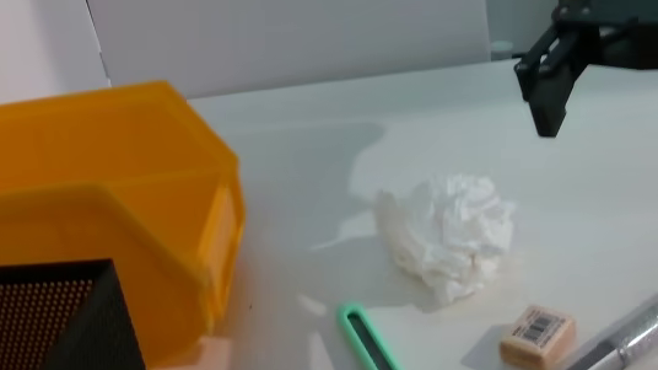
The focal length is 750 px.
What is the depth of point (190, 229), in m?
0.455
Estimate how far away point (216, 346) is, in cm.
40.4
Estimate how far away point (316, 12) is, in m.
0.776
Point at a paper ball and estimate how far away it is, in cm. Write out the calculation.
Pixel: (448, 234)
Opposite edges: (391, 254), (514, 222)
Span in the image = sqrt((514 - 391)^2 + (254 - 222)^2) = 127 px
Actual span ≈ 6.9 cm
Distance from the camera = focal length * actual span / span in the image = 750 * 6.9 / 127 = 40.7 cm
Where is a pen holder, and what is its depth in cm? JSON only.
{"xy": [9, 332], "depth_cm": 30.9}
